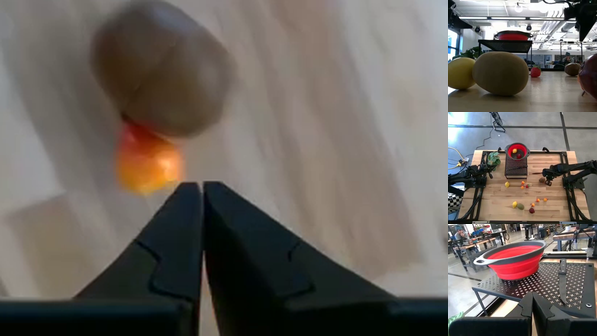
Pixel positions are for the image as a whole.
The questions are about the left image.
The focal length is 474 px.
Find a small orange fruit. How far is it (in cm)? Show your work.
Location: (150, 162)
Edge pixels: (116, 152), (183, 171)
Apparent size = sqrt((183 - 116)**2 + (171 - 152)**2) = 70 px
True size ~ 3.2 cm
Depth = focal length * true size / apparent size = 474 * 3.2 / 70 = 21.7 cm
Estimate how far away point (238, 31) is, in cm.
23.7
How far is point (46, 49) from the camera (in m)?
0.23
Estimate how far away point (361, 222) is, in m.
0.26
